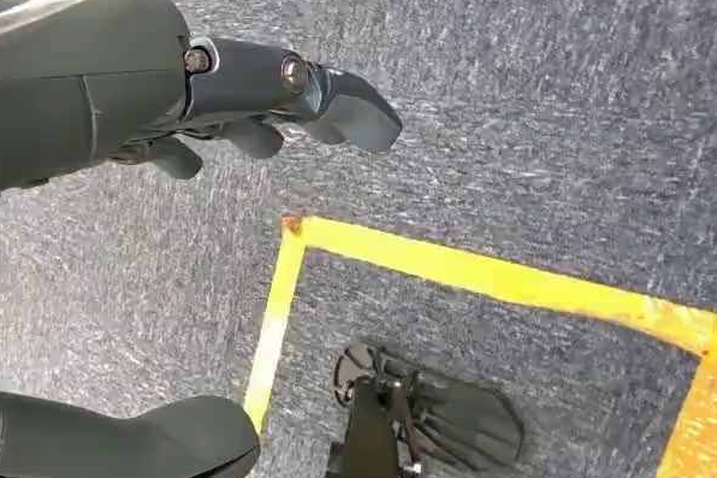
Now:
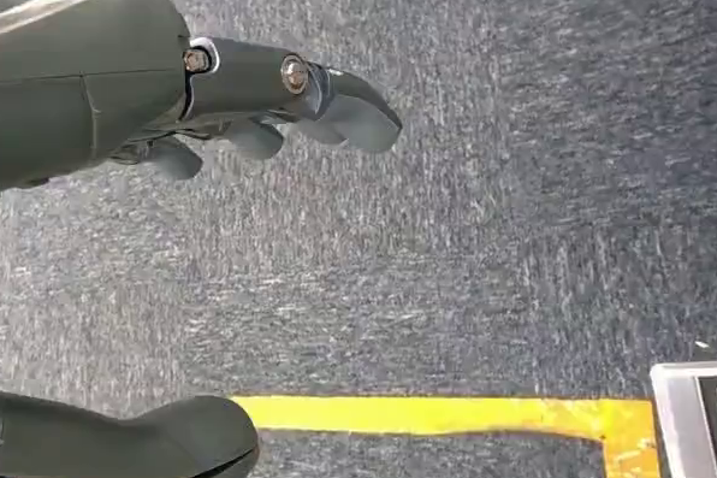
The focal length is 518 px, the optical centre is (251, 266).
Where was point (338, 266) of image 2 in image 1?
[467, 102]
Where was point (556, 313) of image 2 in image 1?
[714, 209]
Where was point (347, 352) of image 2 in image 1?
[447, 197]
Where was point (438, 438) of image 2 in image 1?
[516, 308]
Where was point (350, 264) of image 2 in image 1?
[482, 101]
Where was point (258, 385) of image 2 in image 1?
[342, 211]
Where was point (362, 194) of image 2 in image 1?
[522, 19]
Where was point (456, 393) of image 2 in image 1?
[553, 268]
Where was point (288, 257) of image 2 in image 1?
[412, 79]
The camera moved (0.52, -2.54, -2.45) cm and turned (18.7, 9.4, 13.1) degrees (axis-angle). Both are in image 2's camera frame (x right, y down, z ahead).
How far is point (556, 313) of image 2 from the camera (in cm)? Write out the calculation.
In image 1: (714, 209)
Lens distortion: too large to triangulate
Estimated depth ≈ 54.5 cm
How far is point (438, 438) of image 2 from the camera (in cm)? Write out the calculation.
In image 1: (516, 308)
Lens distortion: small
With the camera's turn undone = (516, 308) rotated by (-18.7, -9.4, -13.1) degrees = (451, 425)
Disparity in x = 451 − 438 = 13 px
Pixels from centre = 451 − 251 = 200 px
Depth = (focal length × move right − pixels from centre × move ahead) ÷ disparity = (518 × 0.52 − 200 × (-2.45)) ÷ 13 = (269.36 − (-490)) ÷ 13 = 759.36 ÷ 13 = 58.4 cm
